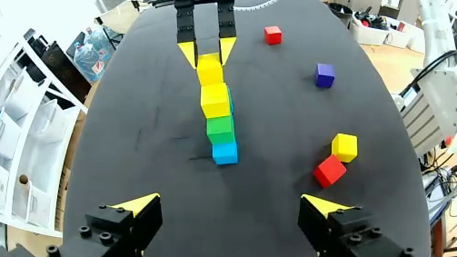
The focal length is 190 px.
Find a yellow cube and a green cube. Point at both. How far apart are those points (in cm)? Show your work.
Yellow cube: at (215, 104), depth ≈ 21.8 cm
Green cube: at (219, 127), depth ≈ 23.1 cm
Difference across the image ≈ 2.6 cm
Depth difference = 23.1 − 21.8 = 1.3 cm
Straight-line distance = √(difference across the image² + depth difference²) = √(2.6² + 1.3²) = 2.9 cm
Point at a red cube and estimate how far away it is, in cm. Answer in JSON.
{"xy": [331, 169], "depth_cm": 21.4}
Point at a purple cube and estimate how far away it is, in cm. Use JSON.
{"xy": [324, 71], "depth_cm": 29.3}
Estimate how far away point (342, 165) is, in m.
0.214
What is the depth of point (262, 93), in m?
0.324
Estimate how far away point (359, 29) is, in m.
1.328
